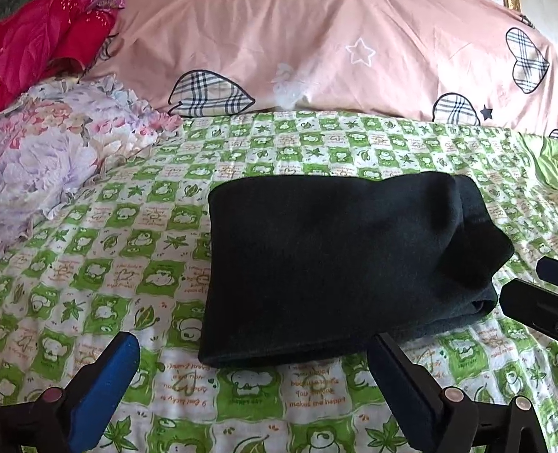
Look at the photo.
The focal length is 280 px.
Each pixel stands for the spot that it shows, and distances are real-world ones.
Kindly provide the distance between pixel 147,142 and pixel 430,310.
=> 0.503 m
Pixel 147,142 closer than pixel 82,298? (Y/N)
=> N
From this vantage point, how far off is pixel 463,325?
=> 0.191 m
